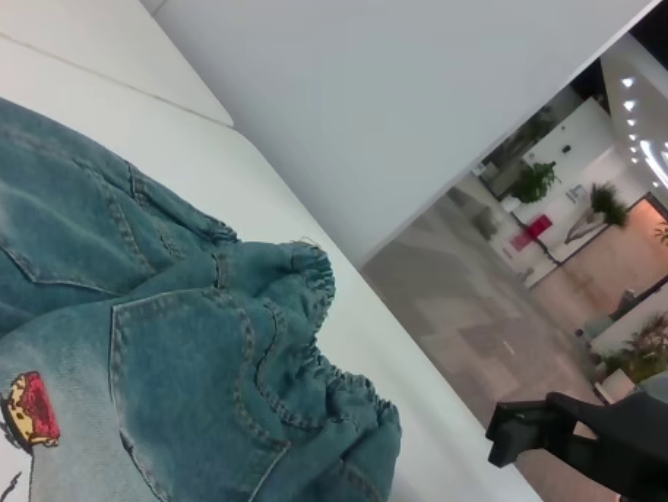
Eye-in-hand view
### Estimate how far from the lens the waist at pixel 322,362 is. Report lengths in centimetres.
Its depth is about 57.1 centimetres.

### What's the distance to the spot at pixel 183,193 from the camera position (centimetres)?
That's 66.1 centimetres.

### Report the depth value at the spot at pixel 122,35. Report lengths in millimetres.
848 millimetres from the camera.

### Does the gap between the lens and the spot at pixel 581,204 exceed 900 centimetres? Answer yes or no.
No.

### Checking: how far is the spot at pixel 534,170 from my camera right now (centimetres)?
The depth is 618.6 centimetres.

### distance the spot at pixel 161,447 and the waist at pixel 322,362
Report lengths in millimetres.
Around 211 millimetres, point to point.

